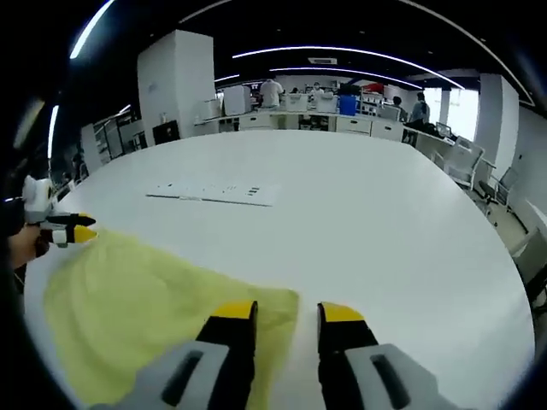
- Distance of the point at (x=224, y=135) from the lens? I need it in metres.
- Its depth is about 0.748 metres.
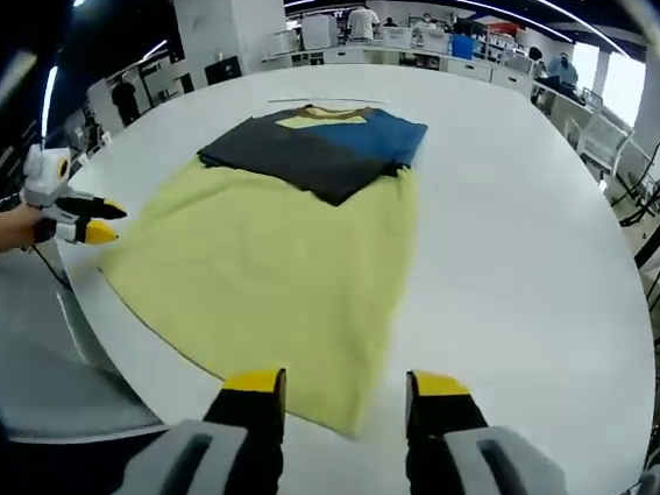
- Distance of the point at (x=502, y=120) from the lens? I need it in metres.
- Its depth is about 0.370 metres.
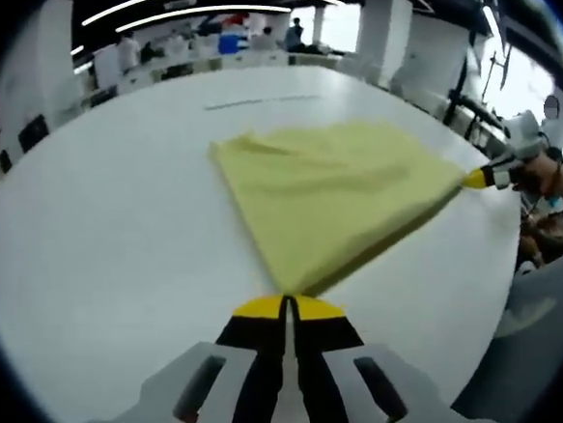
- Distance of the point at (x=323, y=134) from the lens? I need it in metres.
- Its depth is about 0.296 metres.
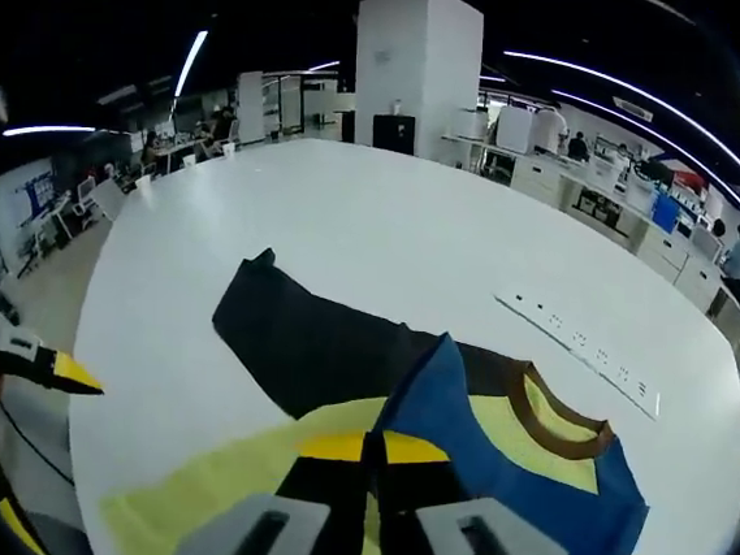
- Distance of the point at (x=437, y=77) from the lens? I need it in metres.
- Its depth is about 2.053 metres.
